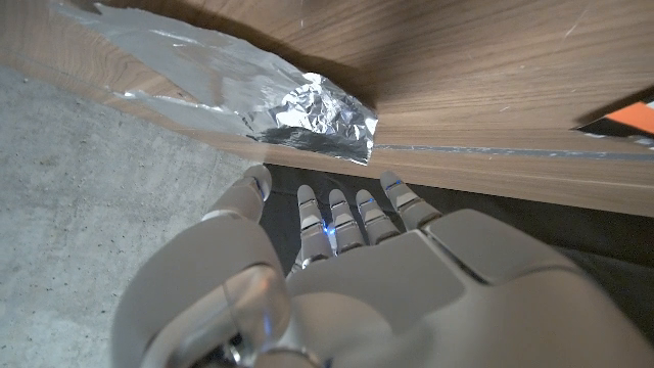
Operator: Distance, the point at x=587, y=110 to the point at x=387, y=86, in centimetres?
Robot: 15.0 centimetres.
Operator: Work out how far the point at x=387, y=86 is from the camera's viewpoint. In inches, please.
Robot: 8.4 inches.
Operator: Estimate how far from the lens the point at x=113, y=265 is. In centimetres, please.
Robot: 84.0 centimetres.
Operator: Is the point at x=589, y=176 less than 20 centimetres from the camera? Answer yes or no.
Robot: No.
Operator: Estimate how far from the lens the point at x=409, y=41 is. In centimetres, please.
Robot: 15.7 centimetres.
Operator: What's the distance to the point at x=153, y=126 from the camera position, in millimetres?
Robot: 904 millimetres.
